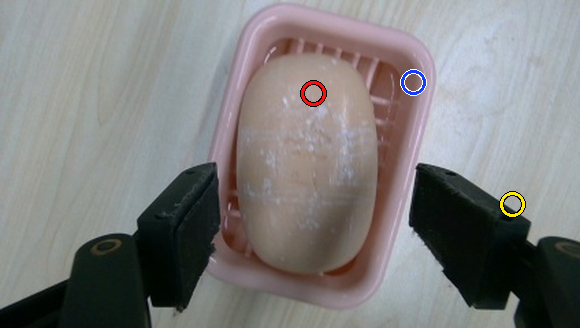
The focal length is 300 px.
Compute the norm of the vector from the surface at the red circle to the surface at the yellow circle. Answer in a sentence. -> A string stretched from the surface at the red circle to the surface at the yellow circle would measure 12.7 centimetres.
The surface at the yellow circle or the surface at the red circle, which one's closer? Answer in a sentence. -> Of the surface at the red circle and the surface at the yellow circle, the shallower in depth is the surface at the red circle.
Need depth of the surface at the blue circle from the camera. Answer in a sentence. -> The distance between the lens and the surface at the blue circle is 12.4 centimetres.
